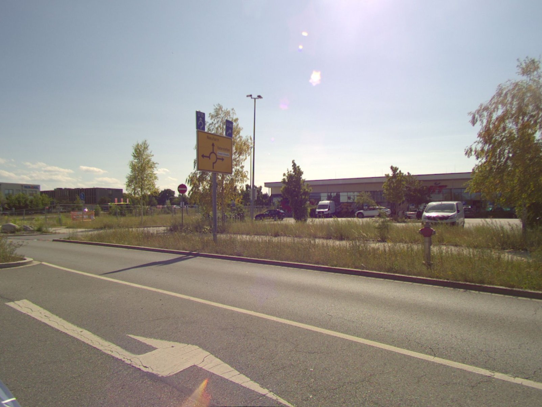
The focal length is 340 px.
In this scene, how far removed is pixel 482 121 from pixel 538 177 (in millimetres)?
2705

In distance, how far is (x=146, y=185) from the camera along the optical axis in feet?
85.8

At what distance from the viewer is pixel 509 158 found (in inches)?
482

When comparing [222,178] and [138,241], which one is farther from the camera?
[222,178]

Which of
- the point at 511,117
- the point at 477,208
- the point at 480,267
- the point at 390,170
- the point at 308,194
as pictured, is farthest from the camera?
the point at 477,208

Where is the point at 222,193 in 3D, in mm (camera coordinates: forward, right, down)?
(21034, -3077, -642)

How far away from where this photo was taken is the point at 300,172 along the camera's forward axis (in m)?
24.1

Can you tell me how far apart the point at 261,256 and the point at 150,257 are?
3.52 m

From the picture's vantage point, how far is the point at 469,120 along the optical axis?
13.4 meters

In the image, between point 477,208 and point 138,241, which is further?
point 477,208

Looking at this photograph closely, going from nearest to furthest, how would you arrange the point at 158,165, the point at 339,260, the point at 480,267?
the point at 480,267 < the point at 339,260 < the point at 158,165

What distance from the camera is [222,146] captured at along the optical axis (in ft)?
41.4

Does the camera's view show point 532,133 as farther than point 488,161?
No

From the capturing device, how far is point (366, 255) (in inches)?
369

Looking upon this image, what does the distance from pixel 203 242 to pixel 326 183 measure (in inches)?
1942

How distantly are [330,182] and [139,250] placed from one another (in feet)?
166

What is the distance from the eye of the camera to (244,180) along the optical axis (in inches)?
815

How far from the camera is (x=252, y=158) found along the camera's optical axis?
27.1 metres

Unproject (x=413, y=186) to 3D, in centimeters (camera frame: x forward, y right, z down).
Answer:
(5860, 2379, -281)

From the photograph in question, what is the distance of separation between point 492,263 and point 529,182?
7.36 m

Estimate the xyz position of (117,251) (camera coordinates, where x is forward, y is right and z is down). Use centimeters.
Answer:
(1181, -553, 166)

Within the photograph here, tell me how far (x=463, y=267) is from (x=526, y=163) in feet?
22.9

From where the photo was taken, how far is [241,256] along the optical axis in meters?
9.91
